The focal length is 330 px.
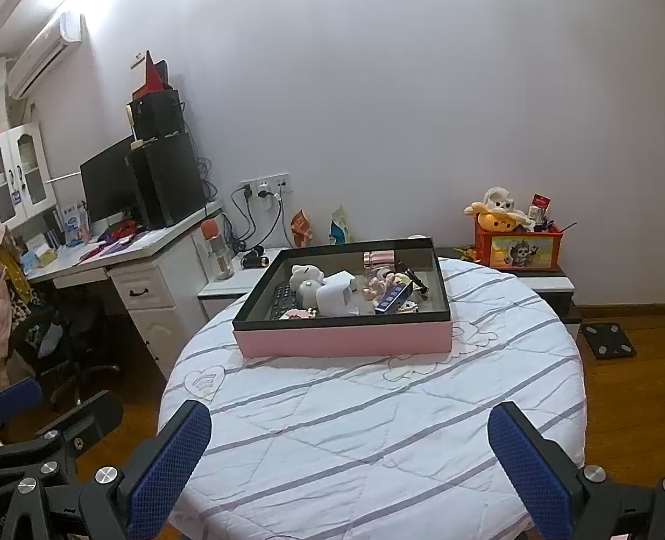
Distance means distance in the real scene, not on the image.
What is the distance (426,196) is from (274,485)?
1.274 metres

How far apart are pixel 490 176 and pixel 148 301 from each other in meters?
1.475

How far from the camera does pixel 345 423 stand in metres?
0.316

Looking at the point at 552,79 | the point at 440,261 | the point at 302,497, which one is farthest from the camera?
the point at 552,79

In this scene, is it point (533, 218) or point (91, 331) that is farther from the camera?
point (91, 331)

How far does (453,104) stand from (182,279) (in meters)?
1.279

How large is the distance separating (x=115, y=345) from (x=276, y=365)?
2095mm

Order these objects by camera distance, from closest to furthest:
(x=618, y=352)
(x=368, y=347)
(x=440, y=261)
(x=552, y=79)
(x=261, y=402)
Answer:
(x=261, y=402)
(x=368, y=347)
(x=440, y=261)
(x=552, y=79)
(x=618, y=352)

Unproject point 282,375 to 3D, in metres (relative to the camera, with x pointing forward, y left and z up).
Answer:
(0.398, 0.063, -0.131)

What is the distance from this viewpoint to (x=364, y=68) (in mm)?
1154

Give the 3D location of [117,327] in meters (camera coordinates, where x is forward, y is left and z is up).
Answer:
(2.108, 1.634, -0.384)

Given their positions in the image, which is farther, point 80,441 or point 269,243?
point 269,243

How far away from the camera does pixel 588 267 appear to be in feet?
4.139

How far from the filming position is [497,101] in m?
1.087

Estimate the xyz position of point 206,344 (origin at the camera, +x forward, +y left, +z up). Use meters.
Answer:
(0.482, 0.197, -0.111)

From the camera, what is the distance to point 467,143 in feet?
3.933

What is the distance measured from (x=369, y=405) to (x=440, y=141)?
46.40 inches

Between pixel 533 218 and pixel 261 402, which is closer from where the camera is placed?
pixel 261 402

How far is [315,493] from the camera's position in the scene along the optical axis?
0.801ft

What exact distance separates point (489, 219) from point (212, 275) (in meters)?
1.141

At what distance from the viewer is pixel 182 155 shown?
51.12 inches

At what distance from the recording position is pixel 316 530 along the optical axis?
21.1 cm

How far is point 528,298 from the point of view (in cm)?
44.5
